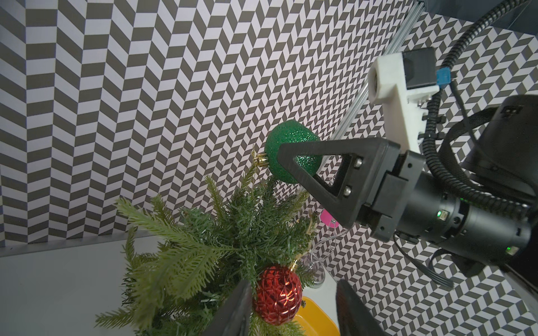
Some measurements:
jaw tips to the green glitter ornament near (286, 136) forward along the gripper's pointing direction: 10.1 cm
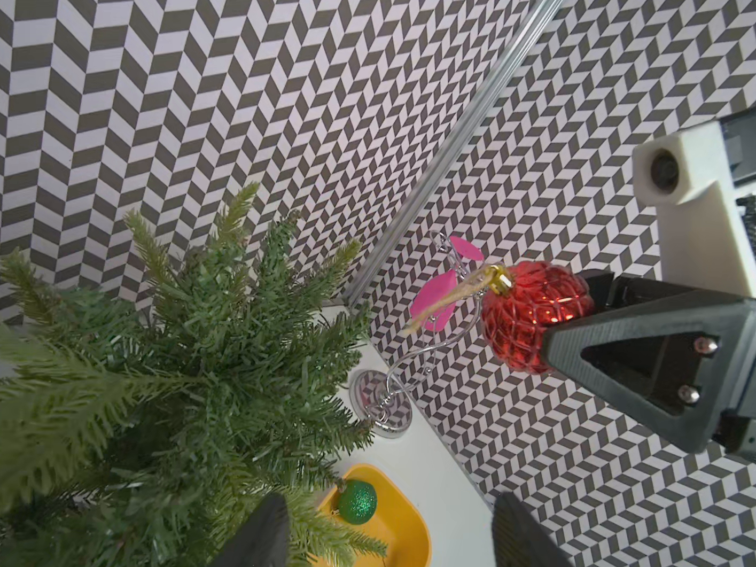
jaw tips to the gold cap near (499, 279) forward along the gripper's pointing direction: 10.0 cm
